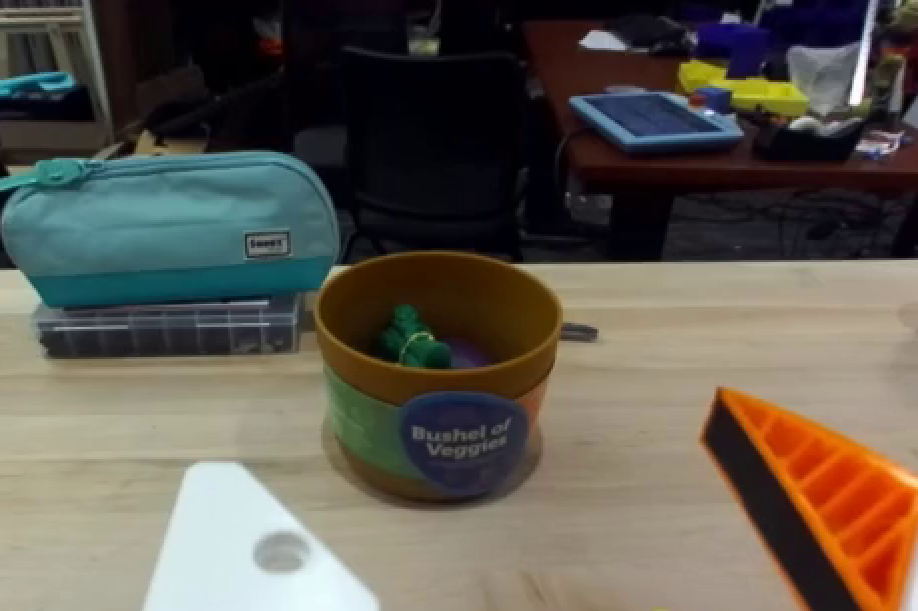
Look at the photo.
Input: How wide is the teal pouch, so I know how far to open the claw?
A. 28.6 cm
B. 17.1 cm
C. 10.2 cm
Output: C. 10.2 cm
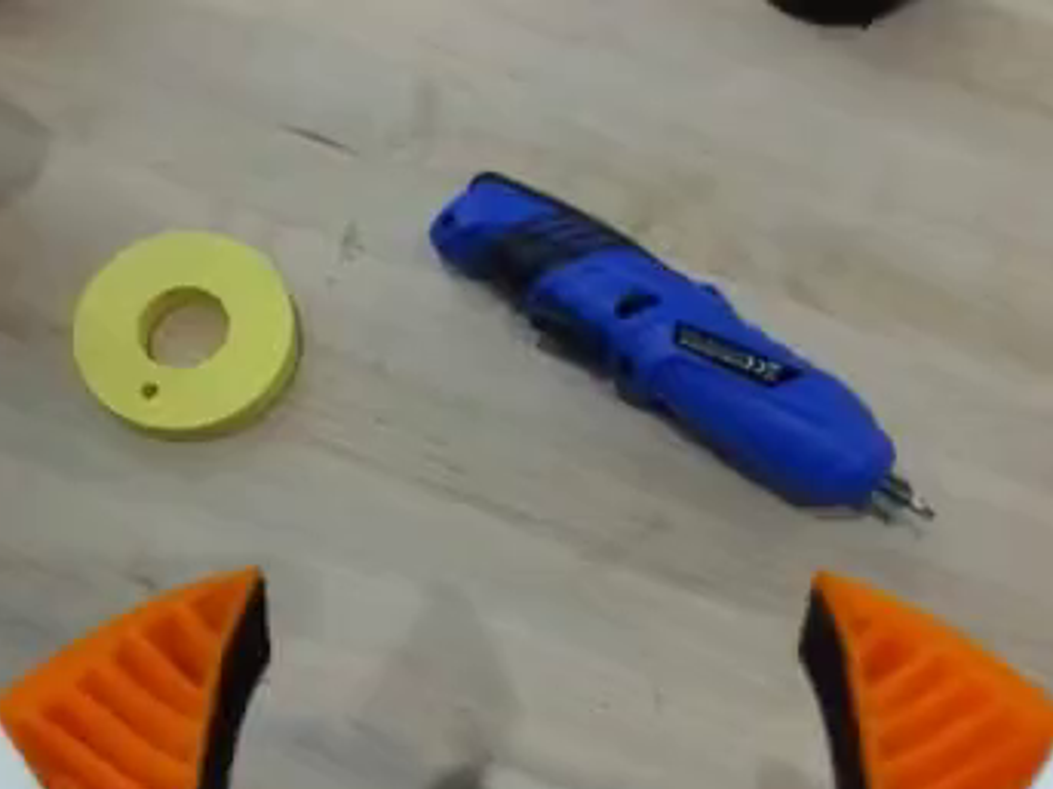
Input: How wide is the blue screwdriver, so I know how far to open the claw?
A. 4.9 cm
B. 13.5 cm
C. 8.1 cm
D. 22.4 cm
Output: A. 4.9 cm
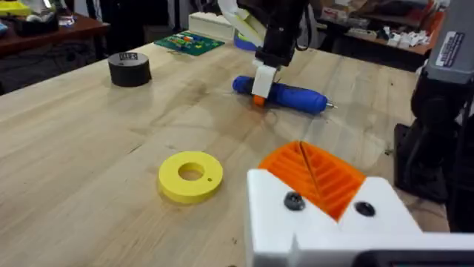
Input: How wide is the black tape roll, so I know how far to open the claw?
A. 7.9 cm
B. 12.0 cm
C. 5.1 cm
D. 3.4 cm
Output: A. 7.9 cm
